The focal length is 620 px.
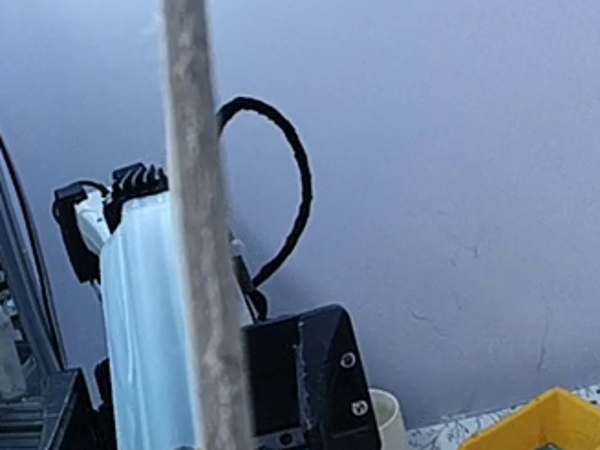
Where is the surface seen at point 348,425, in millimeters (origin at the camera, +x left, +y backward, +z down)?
(-20, -238, 79)

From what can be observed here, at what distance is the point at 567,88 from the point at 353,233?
0.32 m

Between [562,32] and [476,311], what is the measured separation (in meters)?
0.37

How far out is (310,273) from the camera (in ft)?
2.59

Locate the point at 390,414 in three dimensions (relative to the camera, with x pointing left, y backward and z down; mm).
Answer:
(-108, -705, 221)

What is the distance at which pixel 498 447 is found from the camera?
24.69 inches

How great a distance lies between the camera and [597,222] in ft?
2.50

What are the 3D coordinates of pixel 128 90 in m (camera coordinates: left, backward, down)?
(0.205, -0.719, -0.161)

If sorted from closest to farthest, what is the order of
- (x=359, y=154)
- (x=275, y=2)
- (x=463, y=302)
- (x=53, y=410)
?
1. (x=53, y=410)
2. (x=275, y=2)
3. (x=359, y=154)
4. (x=463, y=302)

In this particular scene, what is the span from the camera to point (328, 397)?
21.4 centimetres

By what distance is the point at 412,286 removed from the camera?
2.597 ft

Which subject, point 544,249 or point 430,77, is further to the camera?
point 544,249

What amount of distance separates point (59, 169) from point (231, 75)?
0.25 m

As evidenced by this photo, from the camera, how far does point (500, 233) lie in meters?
0.77

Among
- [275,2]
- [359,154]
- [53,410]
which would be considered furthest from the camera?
[359,154]

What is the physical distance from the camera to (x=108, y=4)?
0.69 meters

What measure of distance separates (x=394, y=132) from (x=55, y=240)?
456mm

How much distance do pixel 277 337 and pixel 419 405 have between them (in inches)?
25.55

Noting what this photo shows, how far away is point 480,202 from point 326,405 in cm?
59.1

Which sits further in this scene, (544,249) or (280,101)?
(544,249)

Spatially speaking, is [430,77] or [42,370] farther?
[42,370]

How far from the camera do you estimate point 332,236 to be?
773 millimetres

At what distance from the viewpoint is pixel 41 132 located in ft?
2.42
